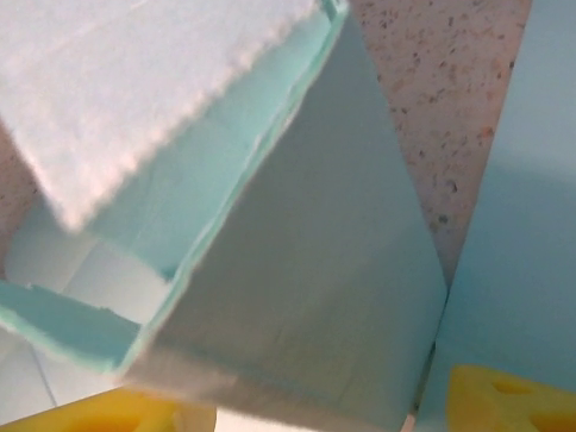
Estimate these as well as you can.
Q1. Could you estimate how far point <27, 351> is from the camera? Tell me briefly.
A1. Relative to the camera, point <27, 351> sits at a depth of 232 millimetres.

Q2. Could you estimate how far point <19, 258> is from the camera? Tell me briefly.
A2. Relative to the camera, point <19, 258> sits at a depth of 261 millimetres.

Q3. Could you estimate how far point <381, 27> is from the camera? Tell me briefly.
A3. Relative to the camera, point <381, 27> sits at a depth of 170 millimetres.

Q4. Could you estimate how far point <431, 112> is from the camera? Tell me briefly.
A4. Relative to the camera, point <431, 112> sits at a depth of 149 millimetres.

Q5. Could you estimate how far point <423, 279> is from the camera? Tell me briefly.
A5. Relative to the camera, point <423, 279> sits at a depth of 103 millimetres.

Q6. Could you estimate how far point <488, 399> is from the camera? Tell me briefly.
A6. Relative to the camera, point <488, 399> sits at a depth of 71 millimetres.

